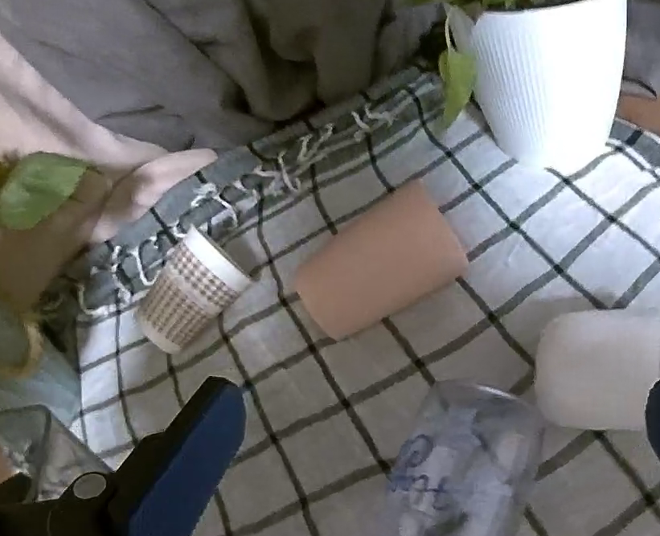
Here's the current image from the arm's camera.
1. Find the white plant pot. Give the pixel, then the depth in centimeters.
[551, 72], 28.9 cm
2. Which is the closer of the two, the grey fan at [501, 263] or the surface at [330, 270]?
I can't tell, because I don't see any grey fan.
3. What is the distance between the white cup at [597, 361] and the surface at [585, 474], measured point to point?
7.4 cm.
